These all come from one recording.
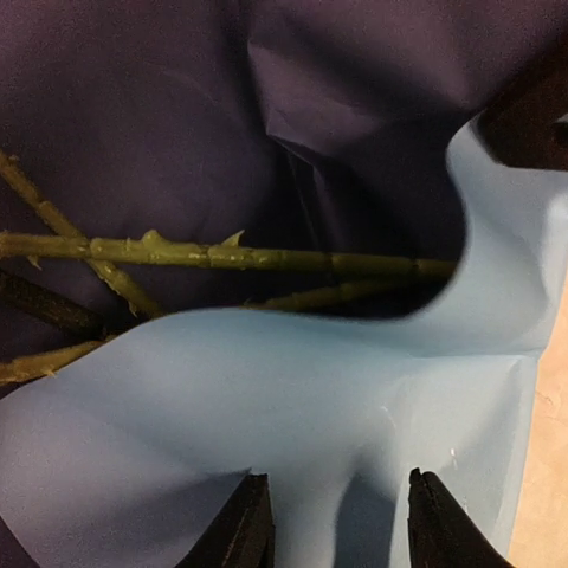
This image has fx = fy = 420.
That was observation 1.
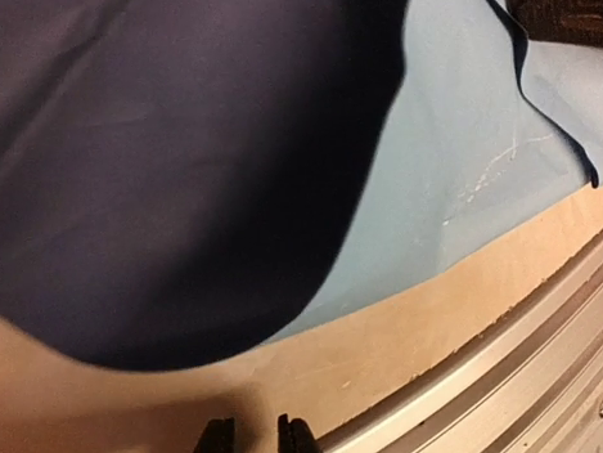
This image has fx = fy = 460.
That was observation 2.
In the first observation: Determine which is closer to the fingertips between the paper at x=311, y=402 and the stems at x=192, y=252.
paper
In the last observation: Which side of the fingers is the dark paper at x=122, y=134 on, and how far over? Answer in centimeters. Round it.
left 3
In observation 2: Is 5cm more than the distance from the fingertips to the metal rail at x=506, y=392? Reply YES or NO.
NO.
